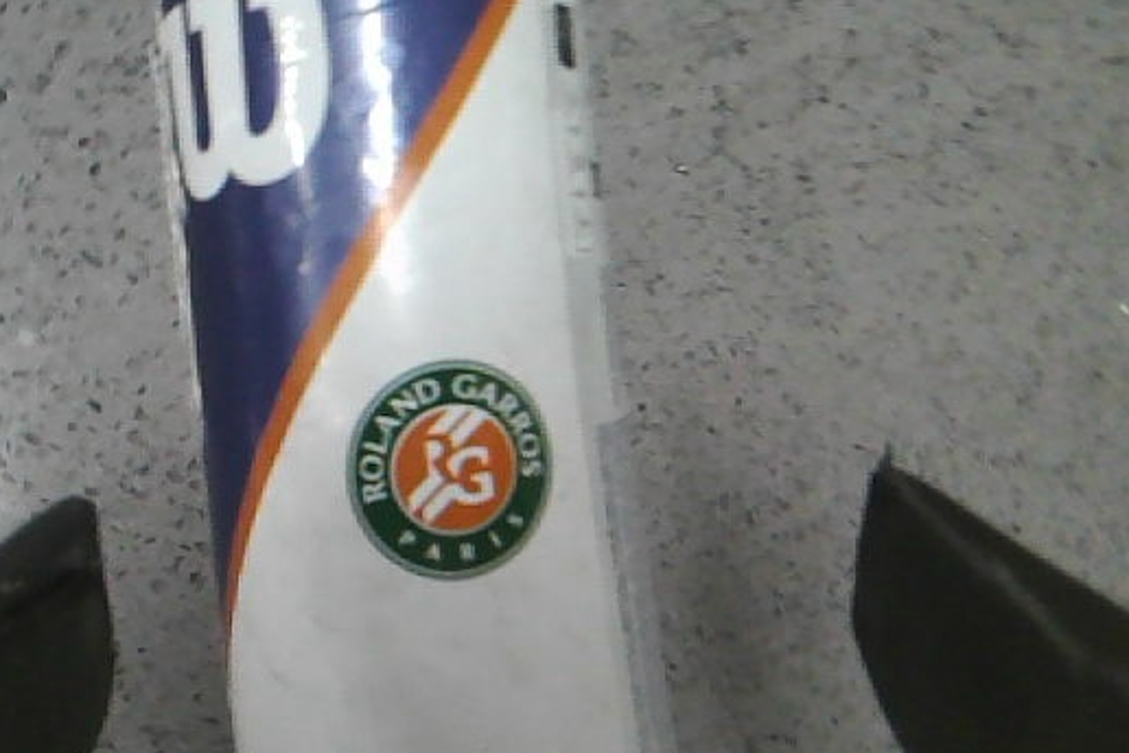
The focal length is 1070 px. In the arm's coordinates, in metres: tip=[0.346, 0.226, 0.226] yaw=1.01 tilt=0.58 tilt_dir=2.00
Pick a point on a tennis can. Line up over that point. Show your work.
Tennis can: at (443, 646)
Where the gripper would land: (404, 531)
Offset right in the image ≈ 0.005 m
Offset up in the image ≈ -0.016 m
Image right, in the arm's axes = (cos(yaw), sin(yaw)) = (cos(1.01), sin(1.01)) = (0.532, 0.847)
Image up, in the arm's axes = (-sin(yaw), cos(yaw)) = (-0.847, 0.532)
Move = offset right × image right + offset up × image up = 0.005 × (0.532, 0.847) + (-0.016) × (-0.847, 0.532) = (0.016, -0.004) m
New position = tip + move = (0.346, 0.226) + (0.016, -0.004) = (0.362, 0.222) m
Length of the move = √(0.016² + (-0.004)²) = 0.016 m
Lined up already (within 0.02 m)? 0.016 < 0.02, so yes
